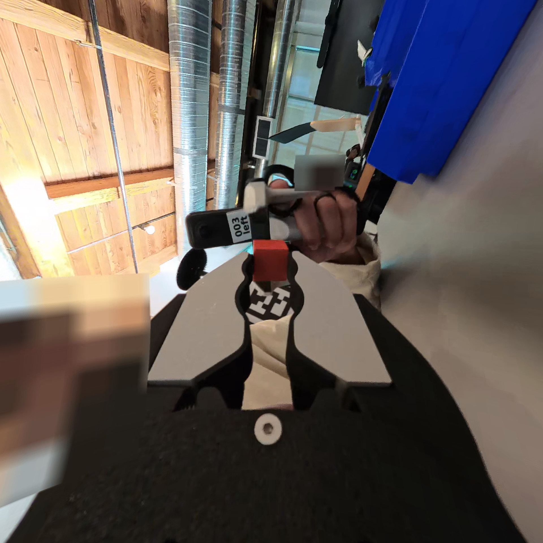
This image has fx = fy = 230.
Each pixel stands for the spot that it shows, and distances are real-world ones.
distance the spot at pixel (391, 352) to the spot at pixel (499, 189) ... 19.7 cm
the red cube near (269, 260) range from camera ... 12.7 cm
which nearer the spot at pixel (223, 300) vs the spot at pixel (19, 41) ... the spot at pixel (223, 300)
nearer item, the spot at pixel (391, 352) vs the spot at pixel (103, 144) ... the spot at pixel (391, 352)
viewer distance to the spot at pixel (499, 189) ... 17.7 cm
